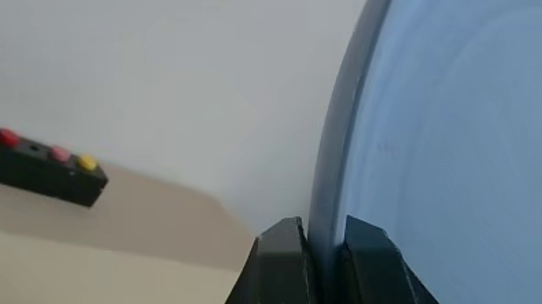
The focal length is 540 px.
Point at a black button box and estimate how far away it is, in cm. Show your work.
Position in the image: (19, 160)
Opposite edges: (11, 185), (24, 139)
Span in pixels = √((24 − 11)² + (185 − 139)²) = 48 px
Actual span ≈ 4.7 cm
Depth = focal length × actual span ÷ span in pixels = 540 × 4.7 ÷ 48 = 52.9 cm
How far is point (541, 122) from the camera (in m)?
0.145
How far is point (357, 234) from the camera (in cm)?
8.2
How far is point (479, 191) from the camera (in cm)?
13.4
